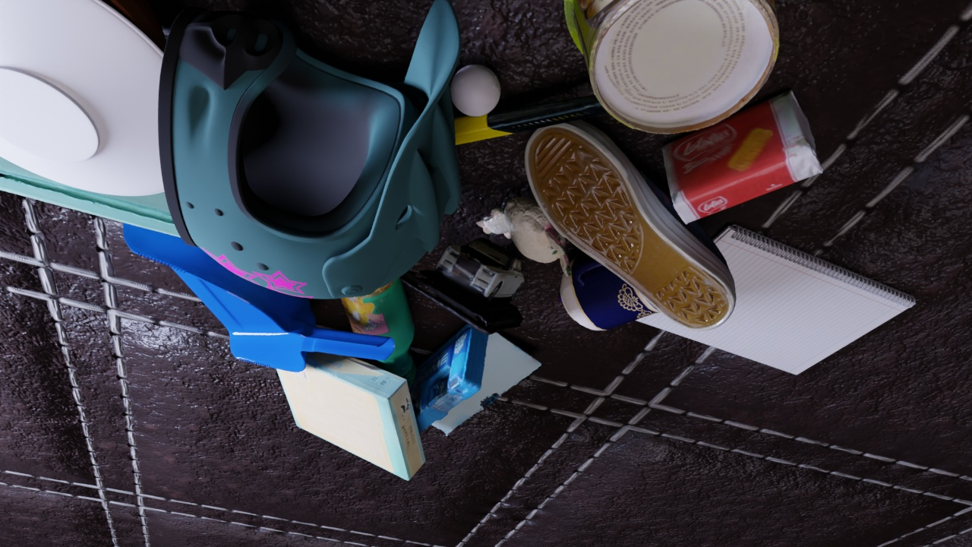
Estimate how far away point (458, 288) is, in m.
0.630
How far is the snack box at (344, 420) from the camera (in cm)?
85.4
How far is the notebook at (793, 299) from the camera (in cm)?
77.0
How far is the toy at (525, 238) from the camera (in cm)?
67.0
